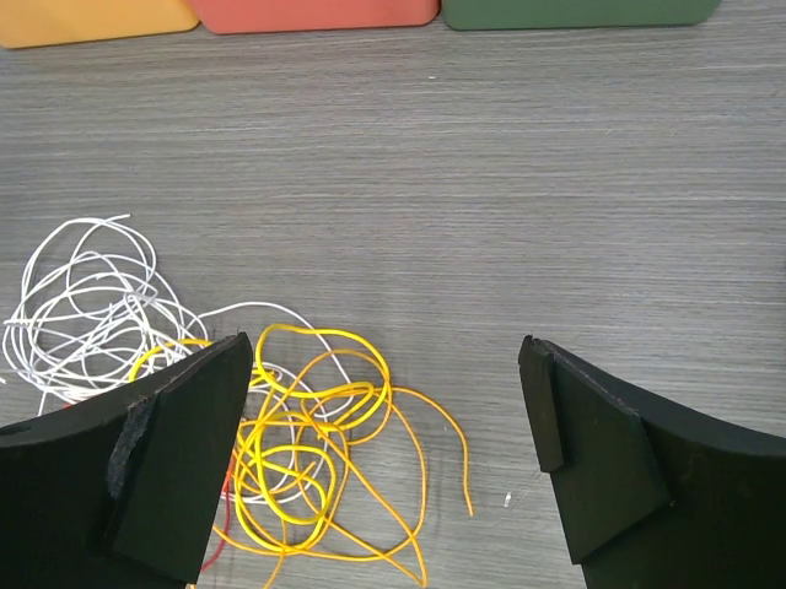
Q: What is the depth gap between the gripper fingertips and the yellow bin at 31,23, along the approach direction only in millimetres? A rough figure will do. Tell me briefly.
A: 301 mm more.
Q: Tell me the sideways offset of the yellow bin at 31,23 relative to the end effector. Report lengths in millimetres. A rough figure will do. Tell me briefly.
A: Looks like 271 mm to the left.
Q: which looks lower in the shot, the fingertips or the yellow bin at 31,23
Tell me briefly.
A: In the shot, the fingertips appear lower than the yellow bin at 31,23.
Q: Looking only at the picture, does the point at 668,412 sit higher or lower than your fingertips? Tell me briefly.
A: In the picture, the point at 668,412 appears lower than the fingertips.
